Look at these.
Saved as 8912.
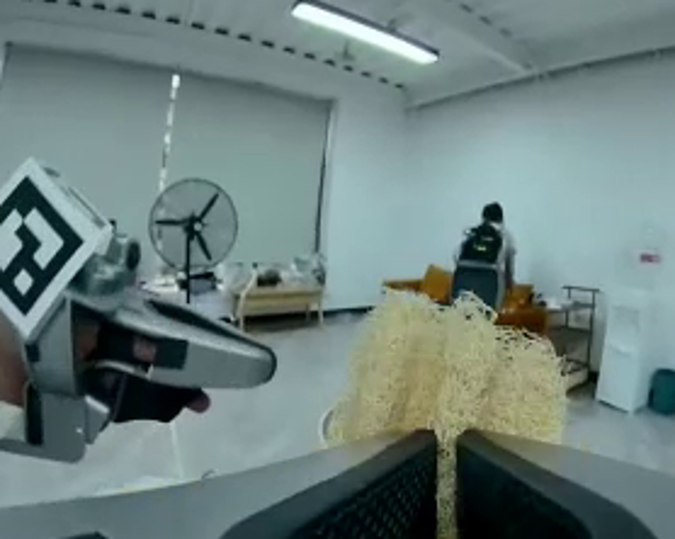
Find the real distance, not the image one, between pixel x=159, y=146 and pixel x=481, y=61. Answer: 310 cm
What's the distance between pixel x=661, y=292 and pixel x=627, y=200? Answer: 73 cm
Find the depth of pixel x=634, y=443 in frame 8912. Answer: 152 cm
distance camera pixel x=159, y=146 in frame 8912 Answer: 334 cm
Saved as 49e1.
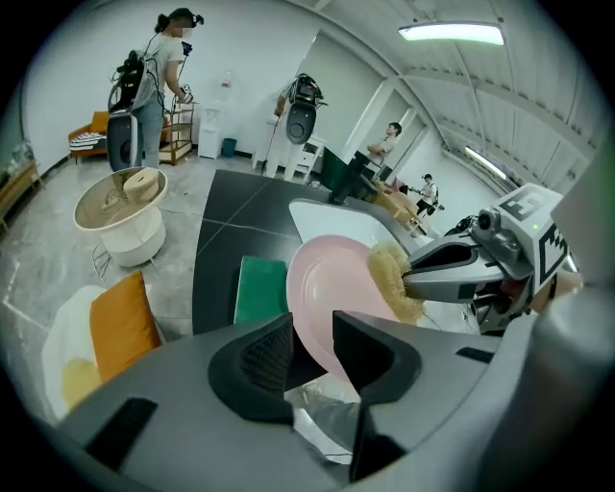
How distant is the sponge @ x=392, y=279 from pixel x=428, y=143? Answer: 532 cm
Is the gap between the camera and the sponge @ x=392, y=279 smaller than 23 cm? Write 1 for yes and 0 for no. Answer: 1
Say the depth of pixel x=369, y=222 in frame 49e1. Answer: 52 cm
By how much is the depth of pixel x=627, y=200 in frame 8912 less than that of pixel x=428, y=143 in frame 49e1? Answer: 96 cm
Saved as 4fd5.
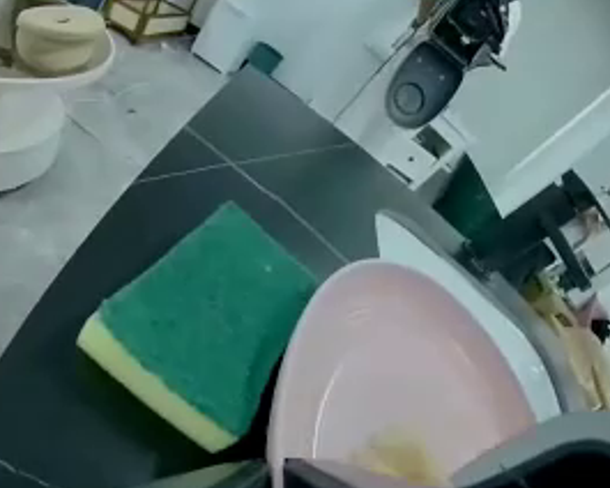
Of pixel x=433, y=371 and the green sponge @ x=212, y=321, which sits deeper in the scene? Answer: Pixel x=433, y=371
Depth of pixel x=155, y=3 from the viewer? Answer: 209 cm
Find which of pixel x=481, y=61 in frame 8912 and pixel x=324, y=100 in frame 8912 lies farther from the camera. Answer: Pixel x=324, y=100 in frame 8912
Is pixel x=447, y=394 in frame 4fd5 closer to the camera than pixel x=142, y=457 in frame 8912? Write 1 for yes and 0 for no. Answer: 1
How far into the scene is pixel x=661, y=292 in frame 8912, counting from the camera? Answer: 186 cm
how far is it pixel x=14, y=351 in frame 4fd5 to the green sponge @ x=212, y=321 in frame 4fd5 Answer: 7 cm
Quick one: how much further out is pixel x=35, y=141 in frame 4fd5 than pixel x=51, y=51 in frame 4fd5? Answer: 18 cm
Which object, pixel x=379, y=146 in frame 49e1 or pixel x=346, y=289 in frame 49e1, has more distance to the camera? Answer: Pixel x=379, y=146 in frame 49e1
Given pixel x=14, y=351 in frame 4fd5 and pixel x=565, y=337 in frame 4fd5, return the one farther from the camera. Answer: Pixel x=565, y=337 in frame 4fd5
